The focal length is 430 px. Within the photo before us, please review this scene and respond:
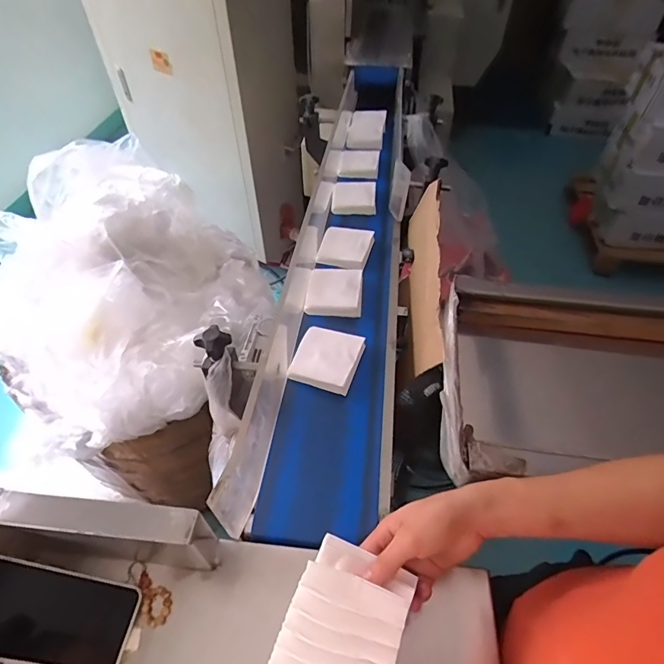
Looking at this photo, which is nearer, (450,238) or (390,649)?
(390,649)

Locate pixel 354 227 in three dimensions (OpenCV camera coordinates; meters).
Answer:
(0.045, -0.211, 0.865)

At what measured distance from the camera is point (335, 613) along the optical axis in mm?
366

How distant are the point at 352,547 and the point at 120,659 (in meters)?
0.25

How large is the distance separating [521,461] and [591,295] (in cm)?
31.5

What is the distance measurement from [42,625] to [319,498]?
28.66 inches

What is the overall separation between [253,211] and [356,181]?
100.0 cm

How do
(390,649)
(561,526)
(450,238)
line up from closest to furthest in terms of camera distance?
1. (390,649)
2. (561,526)
3. (450,238)

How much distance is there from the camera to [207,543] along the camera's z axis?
48.7 cm

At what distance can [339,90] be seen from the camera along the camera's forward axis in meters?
1.21

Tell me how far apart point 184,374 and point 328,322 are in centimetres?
26.9

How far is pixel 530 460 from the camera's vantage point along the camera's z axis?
45.9 cm

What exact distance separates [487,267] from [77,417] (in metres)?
1.65

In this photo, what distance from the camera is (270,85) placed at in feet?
4.93

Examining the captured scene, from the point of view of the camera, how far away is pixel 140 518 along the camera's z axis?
0.40m

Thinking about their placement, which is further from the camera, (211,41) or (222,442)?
(211,41)

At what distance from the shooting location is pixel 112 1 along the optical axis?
1479mm

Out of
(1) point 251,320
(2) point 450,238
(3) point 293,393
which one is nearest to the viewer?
(3) point 293,393

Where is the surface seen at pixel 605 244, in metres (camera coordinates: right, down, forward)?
(1.515, -0.487, 2.377)

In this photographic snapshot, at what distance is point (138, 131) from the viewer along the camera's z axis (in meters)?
1.91

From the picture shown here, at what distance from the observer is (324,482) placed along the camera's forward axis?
21.59 inches

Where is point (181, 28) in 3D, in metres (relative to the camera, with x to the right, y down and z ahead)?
(-0.487, -0.985, 1.391)

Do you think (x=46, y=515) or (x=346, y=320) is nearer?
(x=46, y=515)
